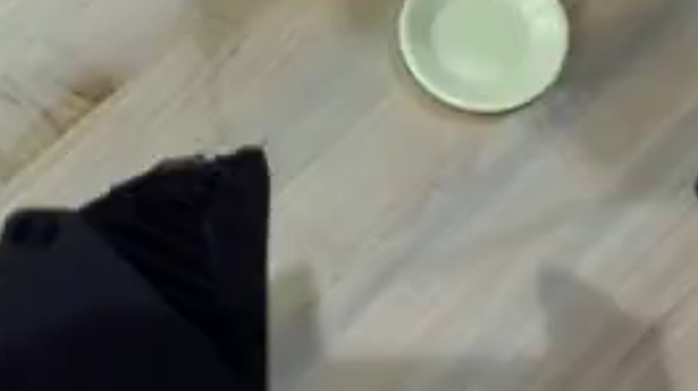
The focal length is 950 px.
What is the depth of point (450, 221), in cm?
43.8
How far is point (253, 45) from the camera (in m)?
0.469
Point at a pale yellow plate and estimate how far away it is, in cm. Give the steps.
Pixel: (484, 22)
Endpoints: (400, 34), (568, 34)
Span in the image = 568 - 400 = 168 px
True span ≈ 7.9 cm
Depth = focal length × true span / span in the image = 950 × 7.9 / 168 = 44.7 cm
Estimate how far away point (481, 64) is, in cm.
45.5
